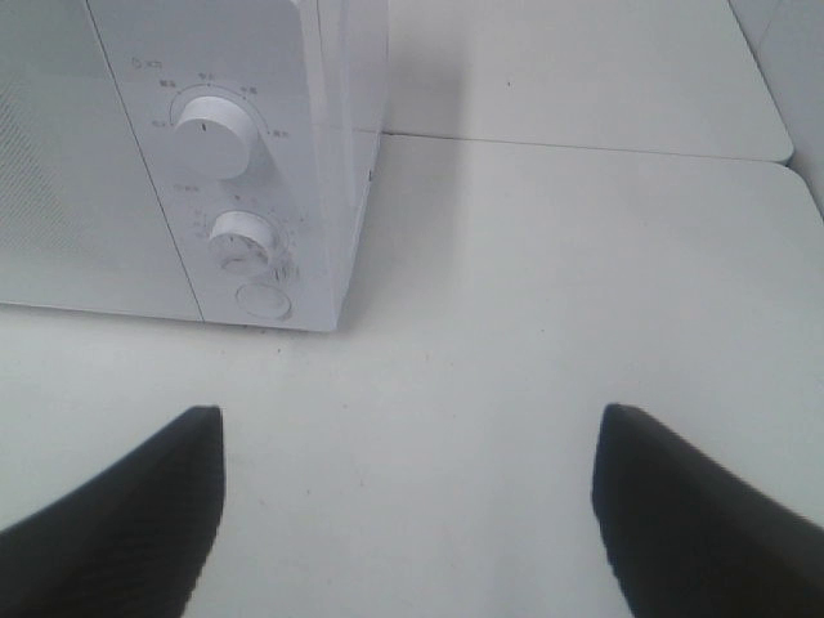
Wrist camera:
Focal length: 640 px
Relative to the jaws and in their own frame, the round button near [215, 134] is 8.7 cm left, 3.0 cm up and 20.7 cm forward.
